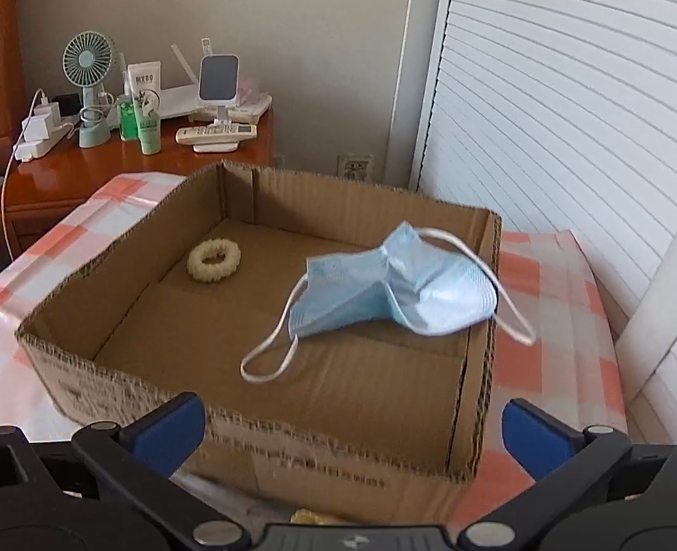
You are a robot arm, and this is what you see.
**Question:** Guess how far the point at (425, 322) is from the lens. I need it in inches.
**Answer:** Close to 11.4 inches.

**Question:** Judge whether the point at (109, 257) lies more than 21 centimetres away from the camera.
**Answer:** Yes

